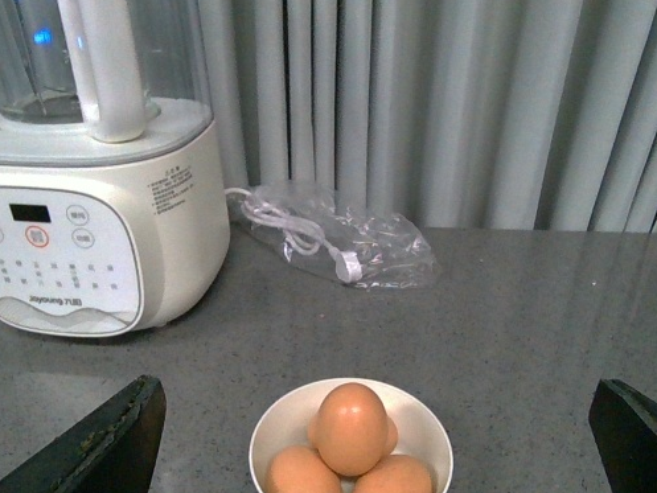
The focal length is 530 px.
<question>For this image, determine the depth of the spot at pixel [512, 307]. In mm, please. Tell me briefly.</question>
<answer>Maybe 521 mm.</answer>
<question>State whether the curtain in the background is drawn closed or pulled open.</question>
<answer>Drawn closed</answer>
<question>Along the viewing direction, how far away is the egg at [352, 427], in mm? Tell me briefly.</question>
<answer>Maybe 287 mm.</answer>
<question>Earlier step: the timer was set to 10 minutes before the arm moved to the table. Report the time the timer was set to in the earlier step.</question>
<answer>The timer was set to 10 minutes.</answer>
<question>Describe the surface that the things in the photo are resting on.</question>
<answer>They are resting on a dark grey, speckled tabletop.</answer>
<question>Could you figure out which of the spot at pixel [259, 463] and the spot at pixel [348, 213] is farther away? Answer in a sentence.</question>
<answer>My answer is the spot at pixel [348, 213].</answer>
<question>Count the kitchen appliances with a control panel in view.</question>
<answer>One appliance</answer>
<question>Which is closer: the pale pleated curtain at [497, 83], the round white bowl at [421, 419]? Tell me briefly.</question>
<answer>The round white bowl, by the look of it.</answer>
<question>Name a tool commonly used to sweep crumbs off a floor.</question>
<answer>A broom</answer>
